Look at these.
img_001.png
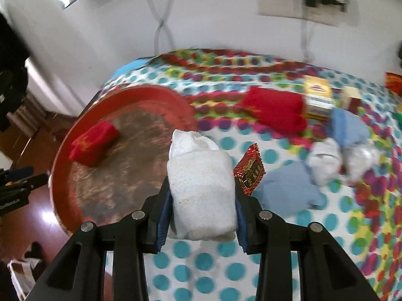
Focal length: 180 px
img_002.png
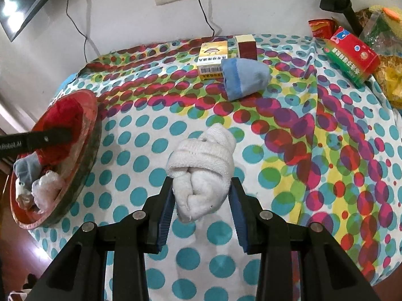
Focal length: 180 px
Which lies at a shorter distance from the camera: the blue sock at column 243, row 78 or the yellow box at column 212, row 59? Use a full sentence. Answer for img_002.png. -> Of the blue sock at column 243, row 78 and the yellow box at column 212, row 59, the shallower in depth is the blue sock.
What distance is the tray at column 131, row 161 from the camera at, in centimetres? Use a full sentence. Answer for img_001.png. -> The tray at column 131, row 161 appears at a camera distance of 28.4 cm.
